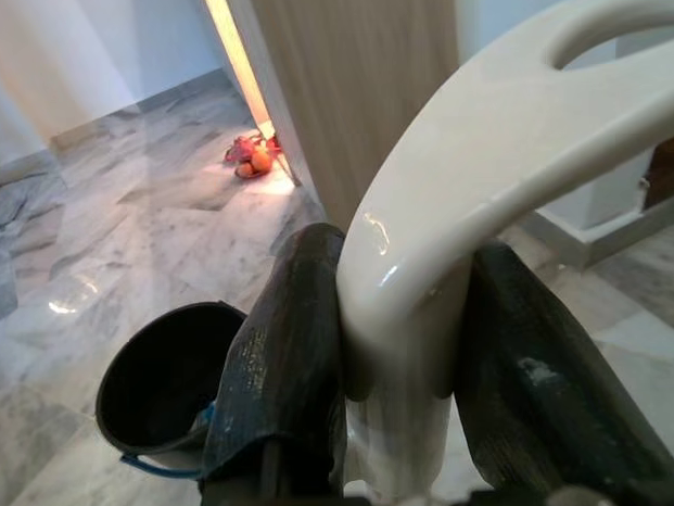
farther object (the point at (204, 306) | the point at (363, 314))	the point at (204, 306)
farther object (the point at (114, 313) | the point at (395, 370))	the point at (114, 313)
farther object (the point at (636, 118) | the point at (312, 59))	the point at (312, 59)
viewer distance to the point at (352, 308)	7 centimeters
straight-line distance the point at (114, 313) to the point at (352, 308)	145 centimeters
